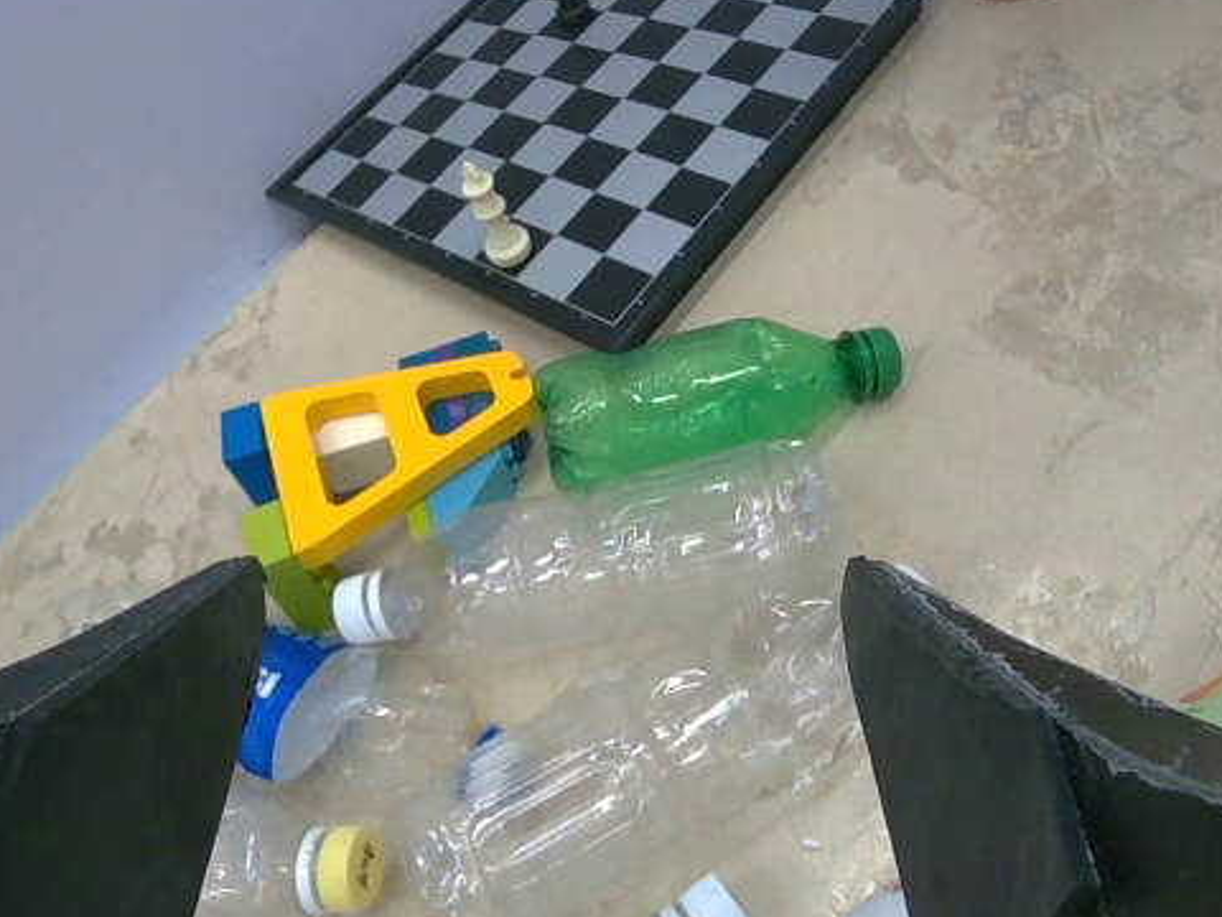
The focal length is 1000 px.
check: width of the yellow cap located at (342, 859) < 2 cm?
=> No
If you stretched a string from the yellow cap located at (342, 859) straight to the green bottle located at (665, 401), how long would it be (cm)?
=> Approx. 21.5 cm
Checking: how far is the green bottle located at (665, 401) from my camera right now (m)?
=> Approx. 0.419 m
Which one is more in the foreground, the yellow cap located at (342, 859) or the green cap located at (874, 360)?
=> The yellow cap
